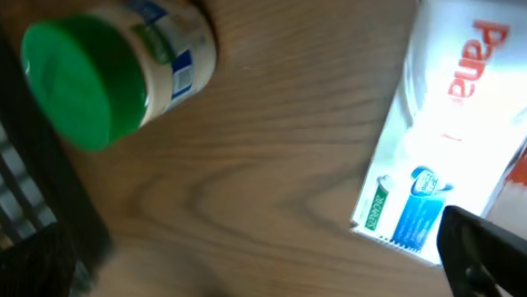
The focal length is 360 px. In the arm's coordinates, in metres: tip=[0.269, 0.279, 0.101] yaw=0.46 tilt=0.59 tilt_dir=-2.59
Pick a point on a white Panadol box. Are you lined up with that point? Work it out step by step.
White Panadol box: pixel (503, 22)
Going straight down, the gripper lands at: (374, 98)
Gap right in the picture ≈ 0.042 m
Gap up in the picture ≈ 0.048 m
Picture right, in the arm's axes = (cos(yaw), sin(yaw)) = (cos(0.46), sin(0.46)) = (0.896, 0.444)
Picture up, in the arm's axes = (-sin(yaw), cos(yaw)) = (-0.444, 0.896)
Move = gap right × picture right + gap up × picture up = 0.042 × (0.896, 0.444) + 0.048 × (-0.444, 0.896) = (0.016, 0.062) m
Goal = tip + move = (0.269, 0.279) + (0.016, 0.062) = (0.285, 0.341) m
Length of the move = √(0.016² + 0.062²) = 0.064 m
Lined up (within 0.02 m)? 0.064 ≥ 0.02, so no
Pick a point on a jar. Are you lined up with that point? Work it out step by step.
Jar: pixel (119, 60)
Going straight down, the gripper lands at: (374, 98)
Gap right in the picture ≈ -0.097 m
Gap up in the picture ≈ 0.021 m
Picture right, in the arm's axes = (cos(yaw), sin(yaw)) = (cos(0.46), sin(0.46)) = (0.896, 0.444)
Picture up, in the arm's axes = (-sin(yaw), cos(yaw)) = (-0.444, 0.896)
Move = gap right × picture right + gap up × picture up = -0.097 × (0.896, 0.444) + 0.021 × (-0.444, 0.896) = (-0.096, -0.024) m
Goal = tip + move = (0.269, 0.279) + (-0.096, -0.024) = (0.173, 0.255) m
Length of the move = √((-0.096)² + (-0.024)²) = 0.099 m
Lined up (within 0.02 m)? 0.099 ≥ 0.02, so no
